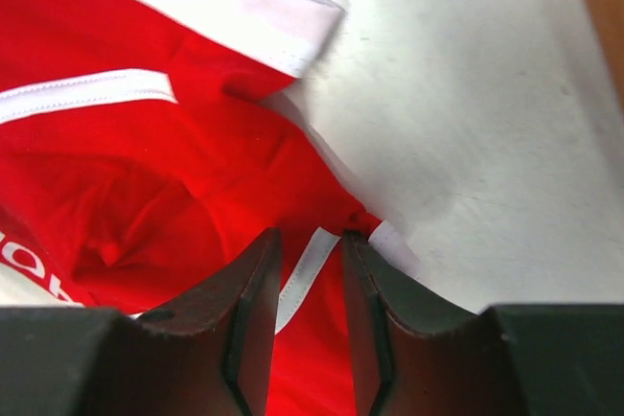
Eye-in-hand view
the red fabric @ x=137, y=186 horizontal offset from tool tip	6.6 cm to the left
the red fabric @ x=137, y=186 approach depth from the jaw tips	2.0 cm
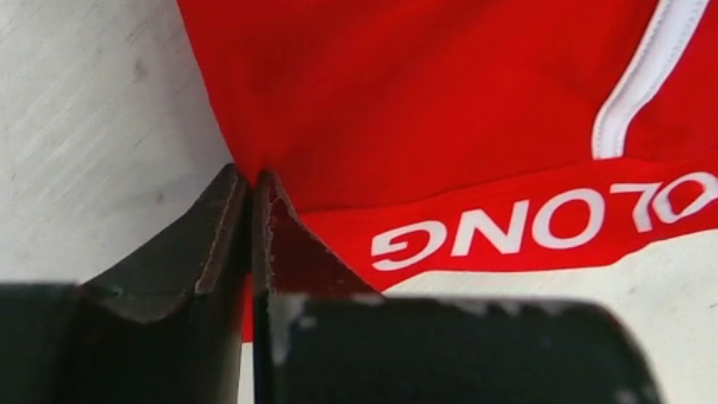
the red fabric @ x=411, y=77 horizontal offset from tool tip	3.9 cm to the right
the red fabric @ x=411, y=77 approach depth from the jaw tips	1.9 cm
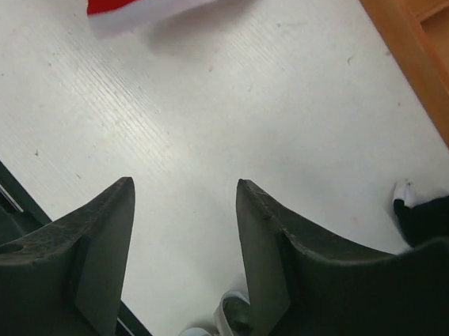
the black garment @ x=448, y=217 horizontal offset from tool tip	19.8 cm to the right
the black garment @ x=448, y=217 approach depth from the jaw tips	4.1 cm
